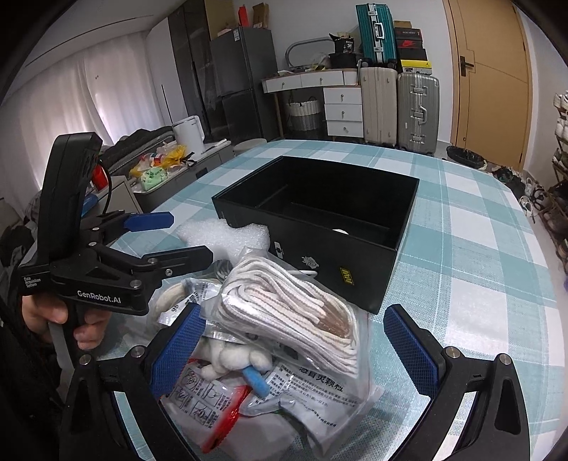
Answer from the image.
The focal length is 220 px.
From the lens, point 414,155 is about 43 centimetres away.
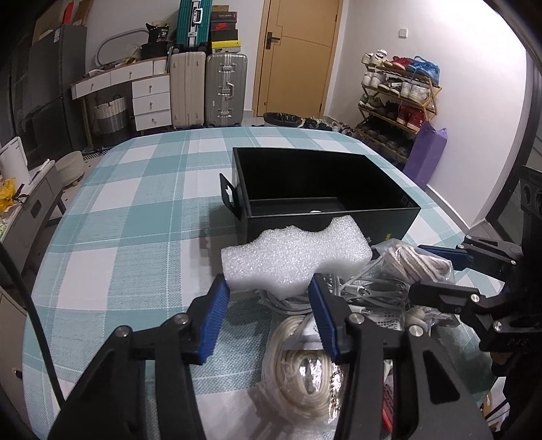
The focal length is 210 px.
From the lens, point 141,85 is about 119 centimetres away.
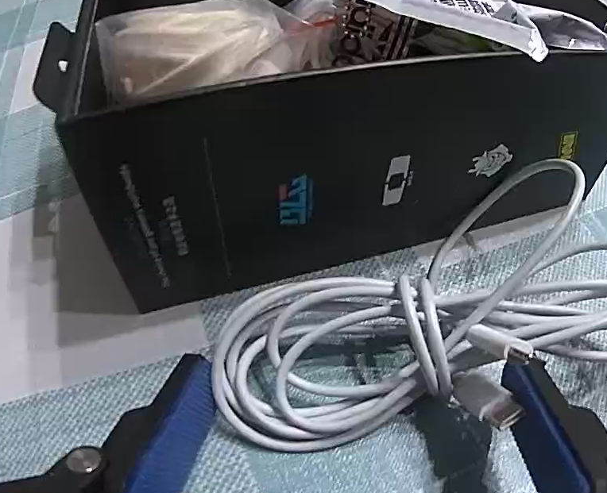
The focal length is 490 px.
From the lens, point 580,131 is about 14 centimetres away.
